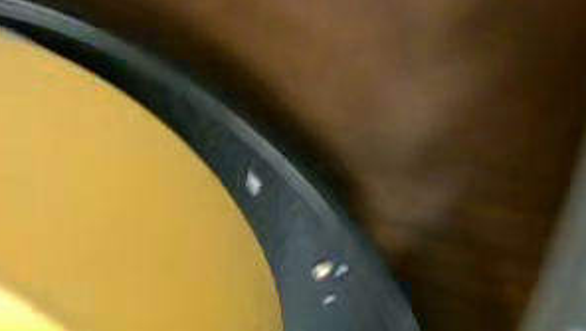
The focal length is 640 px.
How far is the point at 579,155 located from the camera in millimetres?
213

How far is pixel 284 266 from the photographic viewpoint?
23.5 centimetres

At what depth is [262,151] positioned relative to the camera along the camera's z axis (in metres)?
0.213

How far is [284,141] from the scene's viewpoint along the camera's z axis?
8.83 inches

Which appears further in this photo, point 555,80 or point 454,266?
point 454,266

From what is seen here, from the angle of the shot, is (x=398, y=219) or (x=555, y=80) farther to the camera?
(x=398, y=219)

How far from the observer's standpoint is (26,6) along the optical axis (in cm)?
20.6

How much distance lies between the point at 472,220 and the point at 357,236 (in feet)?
0.136

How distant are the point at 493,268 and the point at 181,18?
140 mm

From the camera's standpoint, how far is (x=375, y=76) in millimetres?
214

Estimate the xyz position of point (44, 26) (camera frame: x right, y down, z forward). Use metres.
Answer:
(-0.079, -0.044, 0.203)

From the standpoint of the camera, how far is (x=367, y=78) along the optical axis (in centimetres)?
21.4

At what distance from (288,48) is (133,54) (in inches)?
1.98

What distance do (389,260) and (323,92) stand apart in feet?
0.217

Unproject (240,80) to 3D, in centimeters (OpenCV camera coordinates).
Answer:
(-1.8, -2.9, 22.0)

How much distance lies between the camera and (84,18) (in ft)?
0.694

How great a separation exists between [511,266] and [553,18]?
0.281 ft

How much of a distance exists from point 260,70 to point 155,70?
35 mm

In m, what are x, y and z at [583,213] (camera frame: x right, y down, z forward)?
(0.077, 0.013, 0.172)

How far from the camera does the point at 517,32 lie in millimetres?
203
